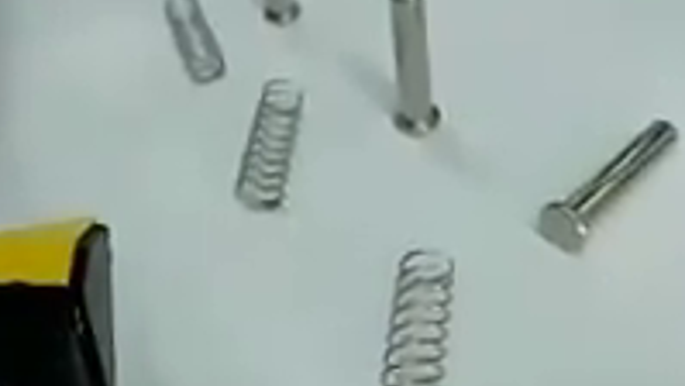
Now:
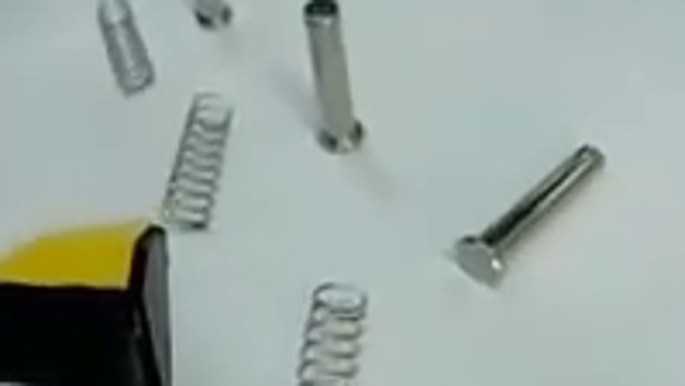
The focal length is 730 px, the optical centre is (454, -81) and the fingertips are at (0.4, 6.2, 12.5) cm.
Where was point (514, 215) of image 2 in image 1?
[596, 184]
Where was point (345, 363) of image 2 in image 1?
[435, 329]
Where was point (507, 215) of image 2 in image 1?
[589, 183]
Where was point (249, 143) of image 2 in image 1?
[321, 127]
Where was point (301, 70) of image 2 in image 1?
[378, 53]
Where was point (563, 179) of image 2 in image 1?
[641, 152]
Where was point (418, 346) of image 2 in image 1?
[504, 313]
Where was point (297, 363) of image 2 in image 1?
[387, 329]
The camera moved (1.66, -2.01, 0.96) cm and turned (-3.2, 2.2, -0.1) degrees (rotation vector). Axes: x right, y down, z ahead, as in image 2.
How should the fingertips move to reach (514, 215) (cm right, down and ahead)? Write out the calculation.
Same point in image 1: (596, 184)
Lens distortion: noticeable, but triangulation still works here
Corrected for the turn = (596, 184) rotated by (3.2, -2.2, 0.1) degrees = (564, 137)
Parallax in y = 137 - 215 = -78 px
Pixels from centre = 137 - (-81) = 218 px
Depth = (focal length * move down - pixels from centre * move ahead) / parallax = (730 * (-2.01) - 218 * 0.96) / (-78) = (-1467.3 - 209.28) / (-78) = -1676.58 / (-78) = 21.5 cm
Right of the camera ~ 1.9 cm
Down from the camera ~ 9.3 cm
Offset = (right, down, depth) - fingertips = (1.9, 9.3, 21.5) - (0.4, 6.2, 12.5) = (1.5, 3.1, 9.0) cm
Between the fingers? no
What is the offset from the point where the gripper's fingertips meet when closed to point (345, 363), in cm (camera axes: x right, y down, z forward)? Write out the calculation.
Same point in image 1: (435, 329)
Lens distortion: too large to triangulate
Estimated depth ~ 17.4 cm
Right of the camera ~ -3.0 cm
Down from the camera ~ 12.3 cm
Offset = (right, down, depth) - fingertips = (-3.0, 12.3, 17.4) - (0.4, 6.2, 12.5) = (-3.4, 6.1, 4.9) cm
Between the fingers? no
